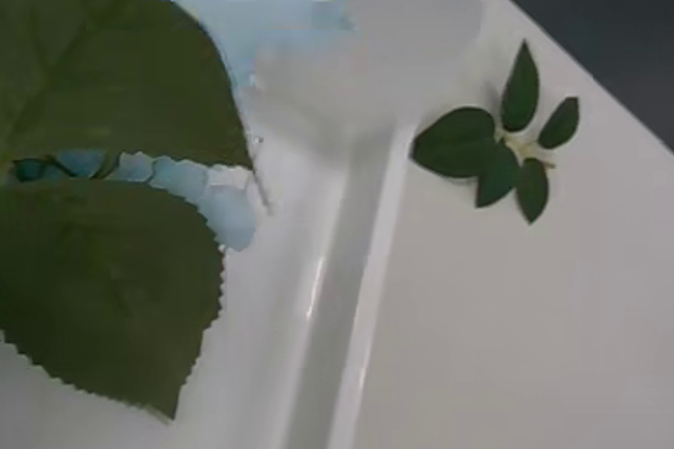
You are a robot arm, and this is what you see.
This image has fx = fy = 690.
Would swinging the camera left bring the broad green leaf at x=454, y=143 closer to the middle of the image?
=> No
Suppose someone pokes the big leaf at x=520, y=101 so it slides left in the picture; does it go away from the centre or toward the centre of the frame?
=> Toward the centre
